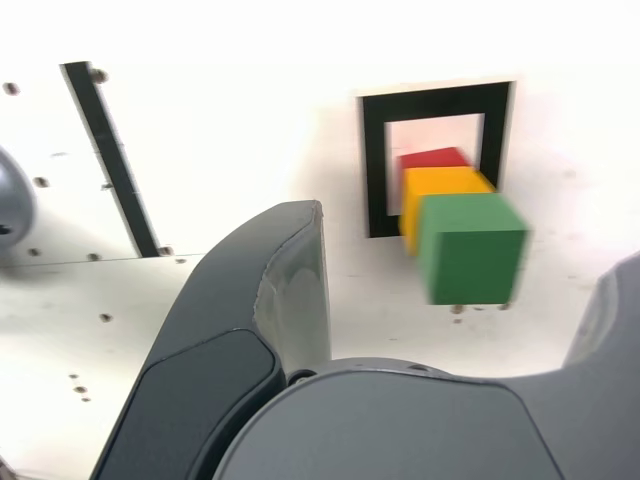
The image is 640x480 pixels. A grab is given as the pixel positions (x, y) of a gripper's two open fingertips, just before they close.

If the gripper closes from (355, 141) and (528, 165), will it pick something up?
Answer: No

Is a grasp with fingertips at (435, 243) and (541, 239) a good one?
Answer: No

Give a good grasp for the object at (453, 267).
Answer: [[372, 232], [544, 237]]

